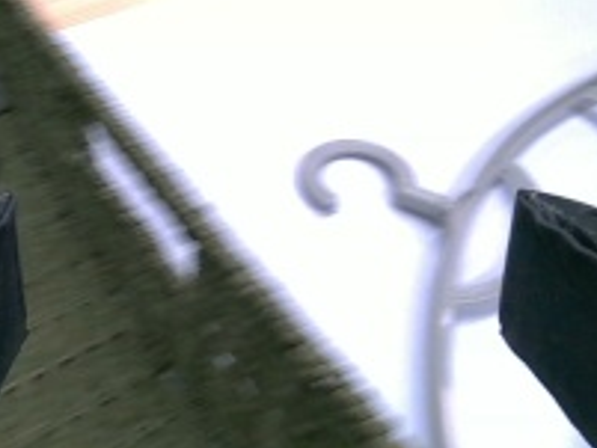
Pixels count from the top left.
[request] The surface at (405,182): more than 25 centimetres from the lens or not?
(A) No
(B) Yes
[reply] B
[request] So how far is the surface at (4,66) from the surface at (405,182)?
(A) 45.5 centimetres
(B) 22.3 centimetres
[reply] B
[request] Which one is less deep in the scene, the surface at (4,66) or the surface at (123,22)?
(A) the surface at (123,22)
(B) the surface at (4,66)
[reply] B
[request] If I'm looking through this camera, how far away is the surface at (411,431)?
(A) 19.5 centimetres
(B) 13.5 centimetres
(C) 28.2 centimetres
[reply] C
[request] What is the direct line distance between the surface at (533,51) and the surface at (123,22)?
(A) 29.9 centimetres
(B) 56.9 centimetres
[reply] A
